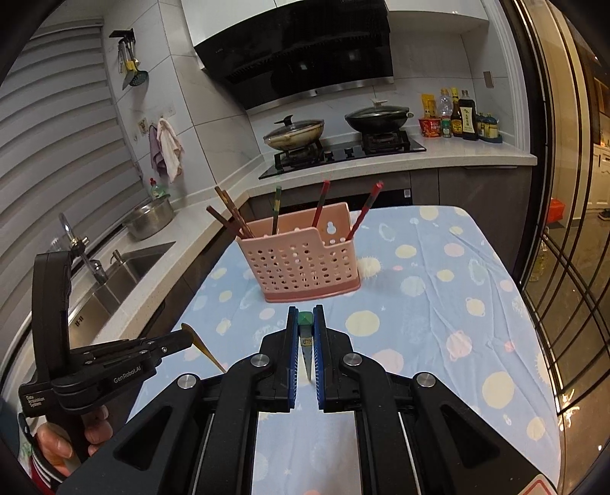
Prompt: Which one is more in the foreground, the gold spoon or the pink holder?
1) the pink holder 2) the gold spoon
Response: 2) the gold spoon

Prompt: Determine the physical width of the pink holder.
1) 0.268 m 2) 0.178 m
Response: 2) 0.178 m

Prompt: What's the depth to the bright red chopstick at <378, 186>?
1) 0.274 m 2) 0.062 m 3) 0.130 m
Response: 1) 0.274 m

